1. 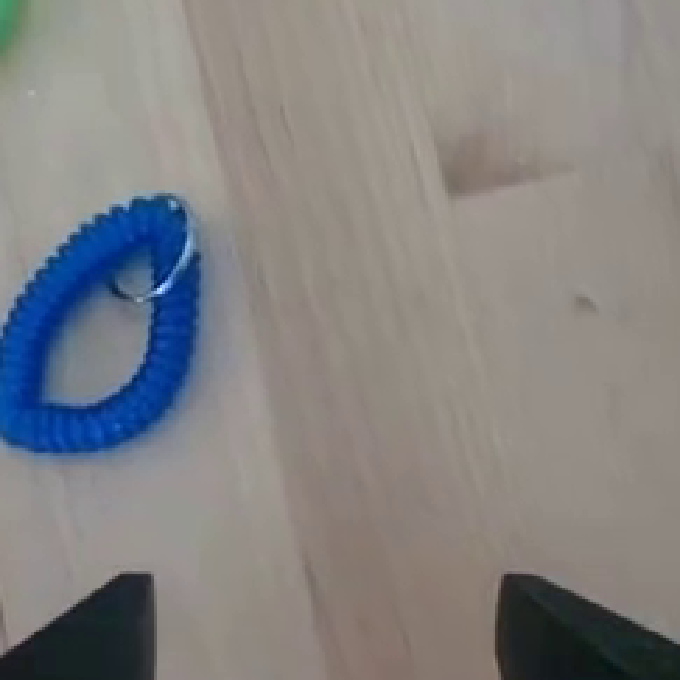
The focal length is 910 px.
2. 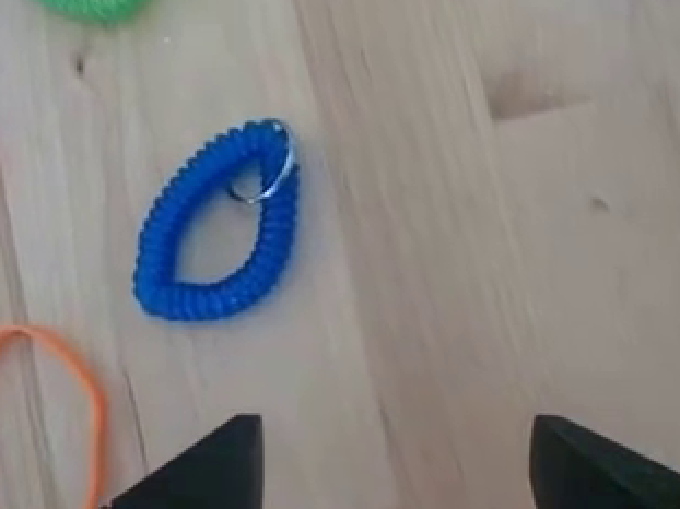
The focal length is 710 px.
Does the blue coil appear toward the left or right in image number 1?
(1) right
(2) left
(2) left
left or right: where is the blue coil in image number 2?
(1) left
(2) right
(1) left
